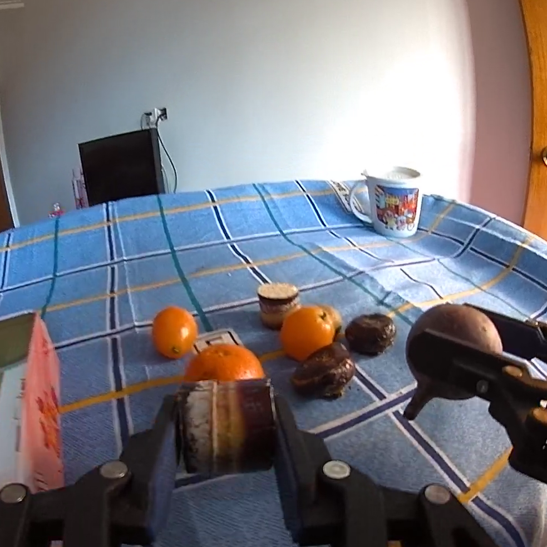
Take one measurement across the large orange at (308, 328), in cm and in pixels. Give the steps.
True size ≈ 4.0 cm
Edge pixels: (282, 346), (331, 314)
Size in pixels = sqrt((331 - 282)^2 + (346 - 314)^2) = 59 px
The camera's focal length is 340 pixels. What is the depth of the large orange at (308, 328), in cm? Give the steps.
Depth = focal length * true size / size in pixels = 340 * 4.0 / 59 = 23.1 cm
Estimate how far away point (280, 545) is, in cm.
12.4
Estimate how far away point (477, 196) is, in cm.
87.5
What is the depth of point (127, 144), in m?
1.570
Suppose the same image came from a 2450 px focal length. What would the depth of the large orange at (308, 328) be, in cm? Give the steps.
Depth = focal length * true size / size in pixels = 2450 * 4.0 / 59 = 166.1 cm
